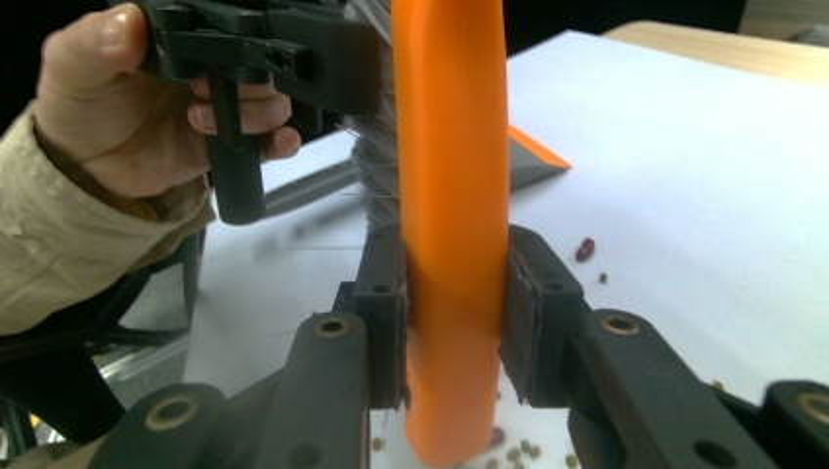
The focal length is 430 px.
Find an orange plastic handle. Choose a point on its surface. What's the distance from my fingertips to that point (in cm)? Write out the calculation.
Where the fingertips would meet: at (447, 258), depth ≈ 11.2 cm
Orange plastic handle: at (450, 53), depth ≈ 7.6 cm
Forward = object depth − fingertip depth = 7.6 − 11.2 = -3.6 cm
Right of the fingertips ≈ -0.2 cm
Down from the fingertips ≈ -3.9 cm
Distance = √(forward² + right² + down²) = √((-3.6)² + (-0.2)² + (-3.9)²) = 5.3 cm
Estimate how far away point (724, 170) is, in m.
0.275
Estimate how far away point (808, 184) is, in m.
0.246
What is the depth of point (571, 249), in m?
0.263
